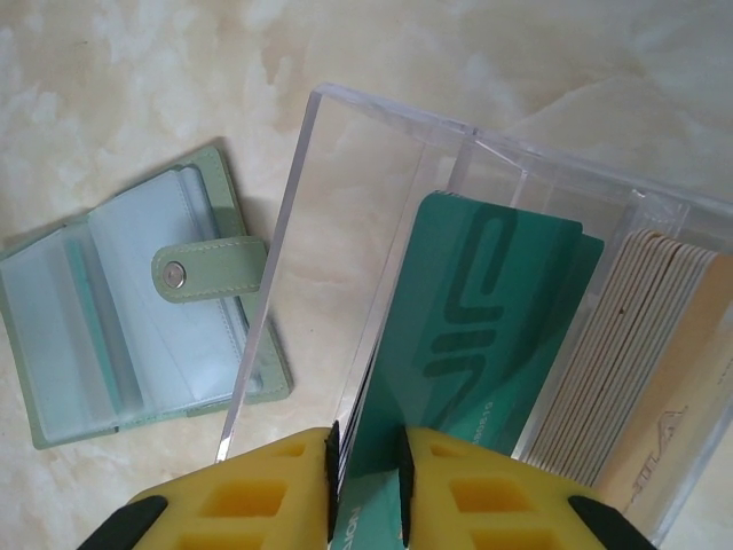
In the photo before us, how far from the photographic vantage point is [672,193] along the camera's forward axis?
0.409 ft

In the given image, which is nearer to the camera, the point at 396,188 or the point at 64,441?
the point at 396,188

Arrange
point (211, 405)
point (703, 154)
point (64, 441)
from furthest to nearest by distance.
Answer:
point (64, 441) → point (211, 405) → point (703, 154)

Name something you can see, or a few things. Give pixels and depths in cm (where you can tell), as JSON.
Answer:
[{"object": "teal card", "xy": [481, 332], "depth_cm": 9.2}, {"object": "clear plastic box", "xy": [378, 115]}, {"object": "card holder", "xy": [127, 332], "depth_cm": 20.0}]

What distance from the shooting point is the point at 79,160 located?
8.44 inches

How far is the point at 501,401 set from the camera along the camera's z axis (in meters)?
0.108

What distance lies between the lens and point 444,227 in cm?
7.4

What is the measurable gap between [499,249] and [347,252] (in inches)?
3.43

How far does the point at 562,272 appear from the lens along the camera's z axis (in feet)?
0.343

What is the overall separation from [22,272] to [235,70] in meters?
0.149

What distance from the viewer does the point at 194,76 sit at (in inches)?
7.19

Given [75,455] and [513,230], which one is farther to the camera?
[75,455]

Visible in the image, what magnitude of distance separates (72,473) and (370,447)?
0.241 metres

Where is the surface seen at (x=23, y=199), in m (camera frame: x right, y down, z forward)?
(-0.180, -0.042, 0.234)

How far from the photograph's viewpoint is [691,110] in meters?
0.121

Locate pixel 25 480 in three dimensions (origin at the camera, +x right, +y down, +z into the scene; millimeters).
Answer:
(-201, 118, 262)

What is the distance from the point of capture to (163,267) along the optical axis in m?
0.168

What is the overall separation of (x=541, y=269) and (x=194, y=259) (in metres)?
0.121
